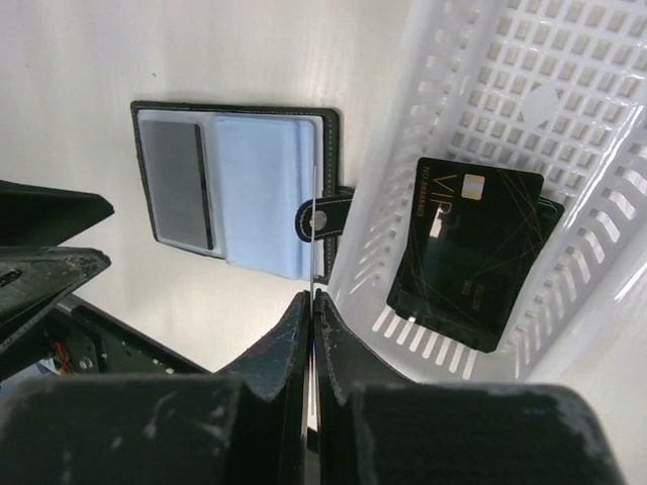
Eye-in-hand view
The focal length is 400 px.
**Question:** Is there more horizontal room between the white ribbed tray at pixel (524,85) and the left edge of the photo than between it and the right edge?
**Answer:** yes

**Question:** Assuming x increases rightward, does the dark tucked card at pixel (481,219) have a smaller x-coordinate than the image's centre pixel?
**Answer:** no

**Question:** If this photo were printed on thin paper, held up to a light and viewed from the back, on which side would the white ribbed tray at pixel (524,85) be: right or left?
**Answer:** left

